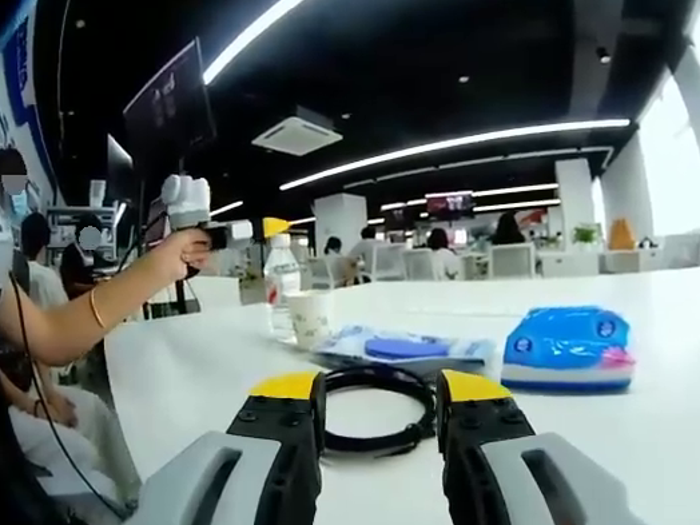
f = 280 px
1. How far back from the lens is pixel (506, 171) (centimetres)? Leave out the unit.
472.2
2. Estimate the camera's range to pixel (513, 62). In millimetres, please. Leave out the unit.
2040
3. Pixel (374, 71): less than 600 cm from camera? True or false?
True.
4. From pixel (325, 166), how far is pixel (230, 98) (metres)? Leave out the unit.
2.401
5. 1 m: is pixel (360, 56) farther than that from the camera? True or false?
True.
